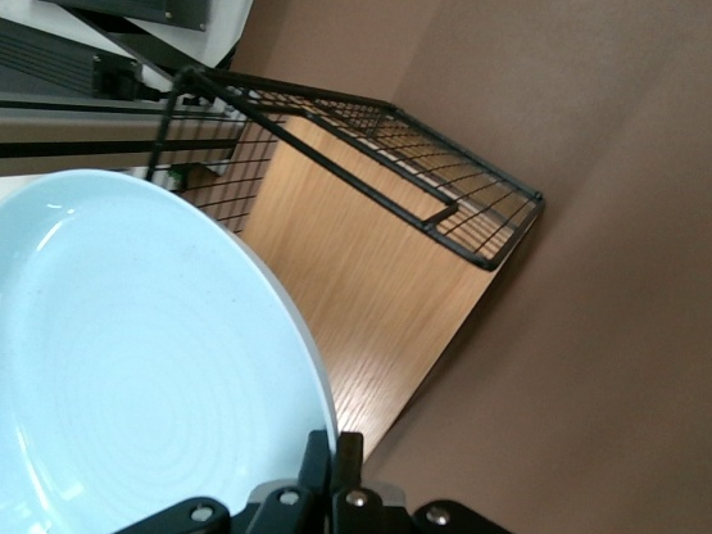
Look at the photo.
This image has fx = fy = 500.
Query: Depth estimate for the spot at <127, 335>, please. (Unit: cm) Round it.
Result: 19
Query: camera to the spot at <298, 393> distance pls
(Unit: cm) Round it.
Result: 16
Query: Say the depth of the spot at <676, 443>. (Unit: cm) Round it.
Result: 40
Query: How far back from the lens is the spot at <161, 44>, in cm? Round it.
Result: 51
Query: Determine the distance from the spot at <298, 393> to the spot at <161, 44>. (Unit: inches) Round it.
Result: 19
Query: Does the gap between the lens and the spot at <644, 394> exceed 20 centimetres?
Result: Yes
